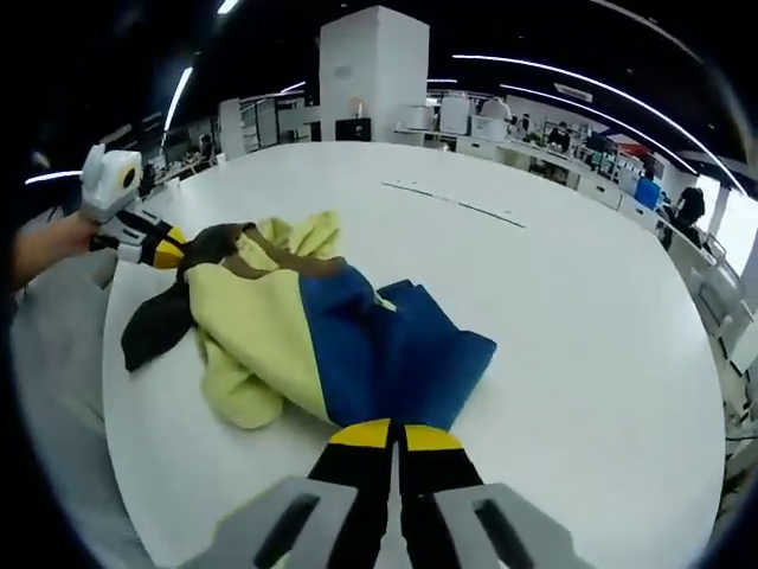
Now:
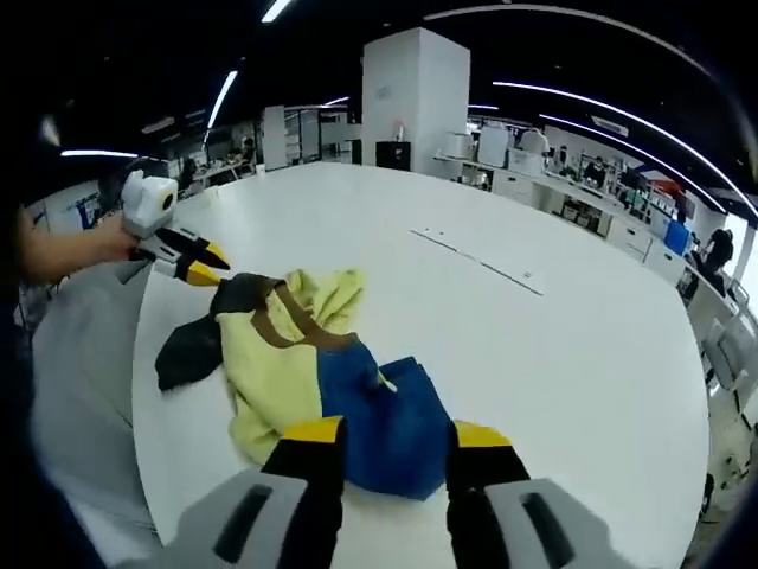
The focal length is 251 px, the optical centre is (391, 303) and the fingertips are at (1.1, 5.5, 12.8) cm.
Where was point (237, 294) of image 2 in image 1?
[204, 248]
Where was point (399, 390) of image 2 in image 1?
[399, 308]
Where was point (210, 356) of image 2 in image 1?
[179, 321]
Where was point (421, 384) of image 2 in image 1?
[423, 302]
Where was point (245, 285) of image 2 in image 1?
[211, 236]
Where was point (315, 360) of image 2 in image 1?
[297, 282]
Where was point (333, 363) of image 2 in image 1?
[319, 289]
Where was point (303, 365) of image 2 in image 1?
[283, 289]
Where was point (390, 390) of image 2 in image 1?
[388, 309]
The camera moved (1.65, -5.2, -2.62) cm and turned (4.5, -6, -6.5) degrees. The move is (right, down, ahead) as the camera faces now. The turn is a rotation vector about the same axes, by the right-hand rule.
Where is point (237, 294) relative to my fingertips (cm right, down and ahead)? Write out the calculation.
Same point in image 1: (204, 248)
Lens distortion: too large to triangulate
Estimated depth ≈ 25.2 cm
Right of the camera ≈ -17.9 cm
Down from the camera ≈ -1.1 cm
From the fingertips = (right, down, depth) − fingertips = (-17.9, -1.1, 25.2) − (1.1, 5.5, 12.8) = (-19.0, -6.6, 12.4) cm
Between the fingers? no
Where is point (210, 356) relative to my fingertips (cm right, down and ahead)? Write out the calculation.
Same point in image 1: (179, 321)
Lens distortion: too large to triangulate
Estimated depth ≈ 21.8 cm
Right of the camera ≈ -19.9 cm
Down from the camera ≈ 5.7 cm
From the fingertips = (right, down, depth) − fingertips = (-19.9, 5.7, 21.8) − (1.1, 5.5, 12.8) = (-21.0, 0.2, 9.0) cm
Between the fingers? no
